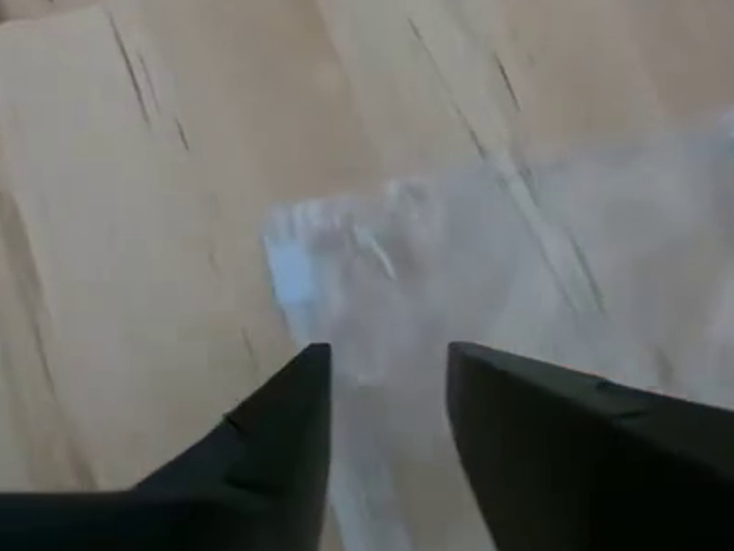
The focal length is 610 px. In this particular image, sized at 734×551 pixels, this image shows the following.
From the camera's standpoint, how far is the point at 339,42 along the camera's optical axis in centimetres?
16.2

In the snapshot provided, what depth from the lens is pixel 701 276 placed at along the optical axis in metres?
0.173

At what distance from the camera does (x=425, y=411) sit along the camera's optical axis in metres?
0.150

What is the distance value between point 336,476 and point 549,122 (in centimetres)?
11.1

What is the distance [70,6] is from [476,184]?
115mm

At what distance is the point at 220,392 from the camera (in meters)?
0.140

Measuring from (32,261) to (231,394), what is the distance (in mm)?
56

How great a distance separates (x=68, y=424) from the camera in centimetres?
13.2

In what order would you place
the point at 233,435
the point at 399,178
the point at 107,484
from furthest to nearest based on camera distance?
1. the point at 399,178
2. the point at 107,484
3. the point at 233,435

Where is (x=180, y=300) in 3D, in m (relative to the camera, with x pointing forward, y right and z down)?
(0.142, -0.044, 0.006)

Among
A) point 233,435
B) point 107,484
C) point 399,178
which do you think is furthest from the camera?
point 399,178

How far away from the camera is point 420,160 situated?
0.161 metres

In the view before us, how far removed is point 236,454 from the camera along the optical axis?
64 millimetres

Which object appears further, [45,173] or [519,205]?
[519,205]

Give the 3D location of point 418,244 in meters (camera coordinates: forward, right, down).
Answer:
(0.157, 0.013, -0.008)

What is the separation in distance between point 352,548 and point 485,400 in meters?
0.072

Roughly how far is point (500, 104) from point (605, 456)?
12.4 cm

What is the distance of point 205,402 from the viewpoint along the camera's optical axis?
139 mm

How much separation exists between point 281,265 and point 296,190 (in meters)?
0.020

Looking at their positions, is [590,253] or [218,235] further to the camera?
[590,253]

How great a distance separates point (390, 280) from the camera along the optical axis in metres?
0.154

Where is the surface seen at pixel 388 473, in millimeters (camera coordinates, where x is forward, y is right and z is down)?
(145, 5, 47)

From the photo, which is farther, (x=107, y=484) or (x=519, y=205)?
(x=519, y=205)
